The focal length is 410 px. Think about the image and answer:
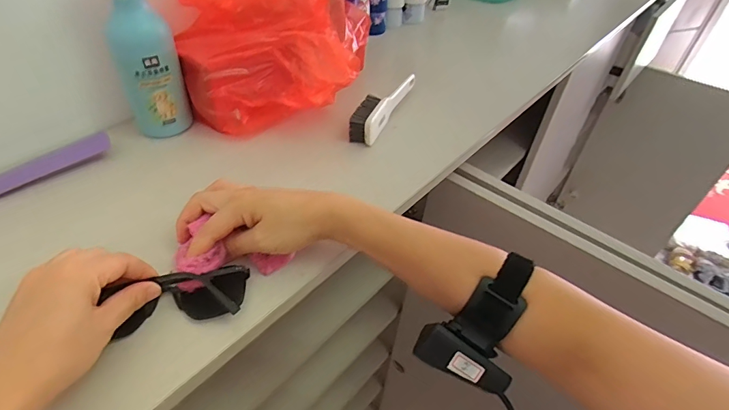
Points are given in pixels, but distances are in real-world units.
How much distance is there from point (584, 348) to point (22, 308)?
14.46 inches

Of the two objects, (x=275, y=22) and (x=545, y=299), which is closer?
(x=545, y=299)

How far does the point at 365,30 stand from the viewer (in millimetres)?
624

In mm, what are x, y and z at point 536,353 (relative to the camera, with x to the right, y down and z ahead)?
(122, 107, 313)

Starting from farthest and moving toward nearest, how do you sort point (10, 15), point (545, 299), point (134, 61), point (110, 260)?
point (10, 15) → point (134, 61) → point (545, 299) → point (110, 260)

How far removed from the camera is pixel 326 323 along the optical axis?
613 mm

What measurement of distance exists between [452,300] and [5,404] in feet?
0.960

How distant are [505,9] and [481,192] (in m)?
0.734

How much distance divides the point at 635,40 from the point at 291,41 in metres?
1.217

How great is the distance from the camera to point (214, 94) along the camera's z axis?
0.487 metres

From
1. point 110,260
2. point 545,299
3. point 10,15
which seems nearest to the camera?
point 110,260

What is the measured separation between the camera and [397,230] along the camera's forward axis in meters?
0.343

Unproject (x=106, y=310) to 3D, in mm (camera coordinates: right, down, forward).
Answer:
(-182, 74, 276)

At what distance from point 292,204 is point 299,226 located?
0.065 feet

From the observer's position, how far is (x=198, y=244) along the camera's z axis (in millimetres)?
339

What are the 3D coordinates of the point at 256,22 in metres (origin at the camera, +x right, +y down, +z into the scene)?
(-0.138, -0.232, 0.507)

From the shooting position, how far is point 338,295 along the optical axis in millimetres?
624

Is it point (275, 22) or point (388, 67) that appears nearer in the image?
point (275, 22)

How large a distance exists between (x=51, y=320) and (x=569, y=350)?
1.118 feet

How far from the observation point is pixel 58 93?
52.7 cm

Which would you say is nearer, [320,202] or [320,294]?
[320,202]

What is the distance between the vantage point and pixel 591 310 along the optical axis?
31.0cm

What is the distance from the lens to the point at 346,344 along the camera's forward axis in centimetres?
76.1
